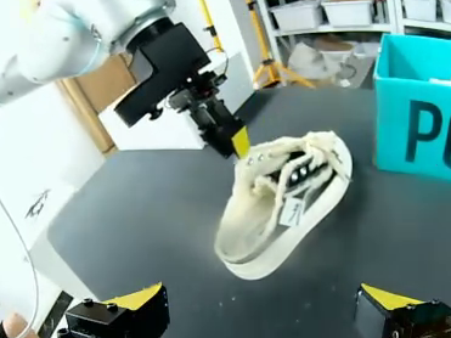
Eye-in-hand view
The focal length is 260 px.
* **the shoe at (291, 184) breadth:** 4.9 inches
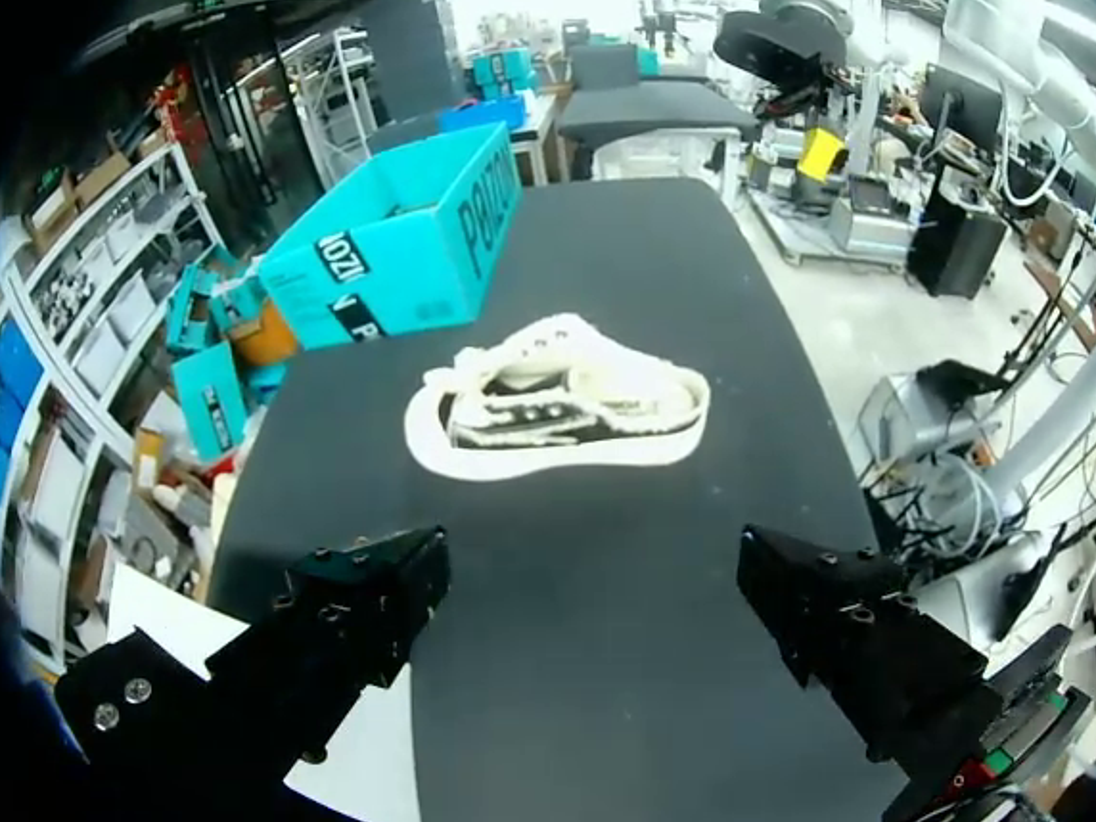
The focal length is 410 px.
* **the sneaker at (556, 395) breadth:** 4.9 inches
